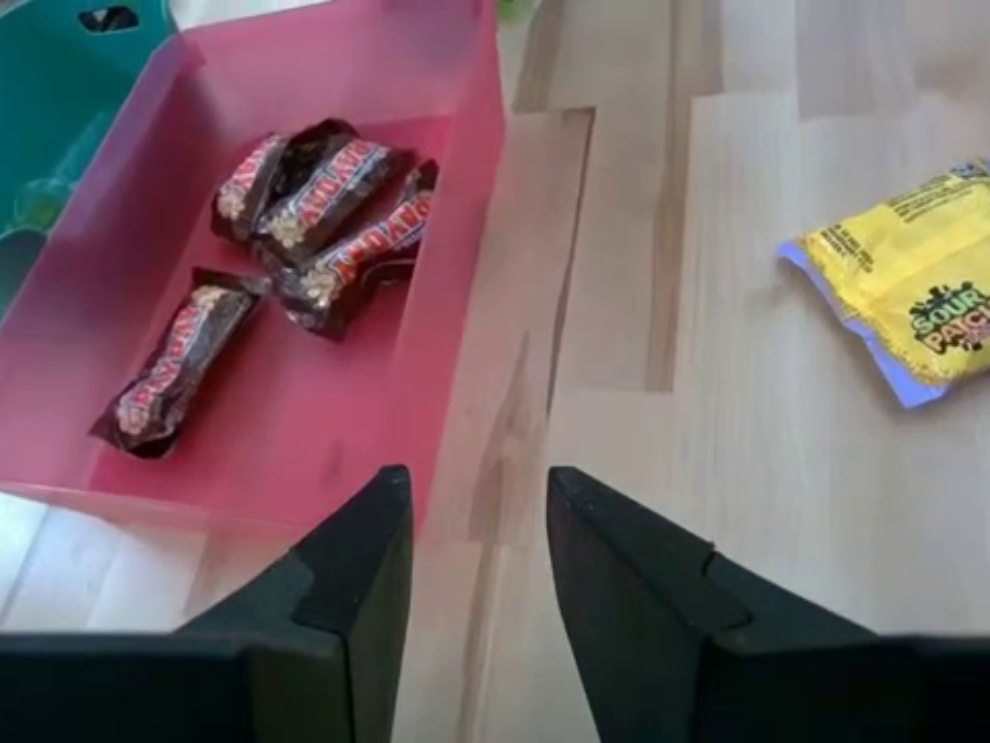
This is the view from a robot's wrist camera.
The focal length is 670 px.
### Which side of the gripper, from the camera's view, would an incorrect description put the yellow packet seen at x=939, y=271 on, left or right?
left

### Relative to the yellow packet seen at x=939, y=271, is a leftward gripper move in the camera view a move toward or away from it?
away from

